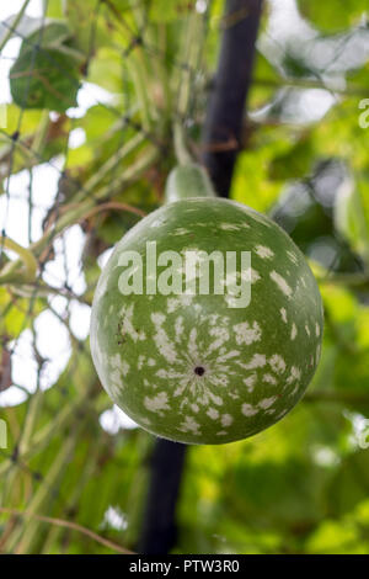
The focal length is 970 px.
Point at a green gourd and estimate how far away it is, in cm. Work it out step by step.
Pixel: (207, 333)
Endpoints: (202, 441), (204, 173)
Span in the image = √((204 − 202)² + (441 − 173)²) = 268 px
True span ≈ 18.3 cm
Depth = focal length × true span ÷ span in the image = 970 × 18.3 ÷ 268 = 66.2 cm
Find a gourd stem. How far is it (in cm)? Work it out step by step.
Pixel: (181, 145)
Endpoints: (176, 122), (186, 164)
Span in the image = √((186 − 176)² + (164 − 122)²) = 43 px
True span ≈ 3.8 cm
Depth = focal length × true span ÷ span in the image = 970 × 3.8 ÷ 43 = 85.7 cm
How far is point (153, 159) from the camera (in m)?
0.98
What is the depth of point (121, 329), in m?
0.67
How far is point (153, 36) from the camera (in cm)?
106.4
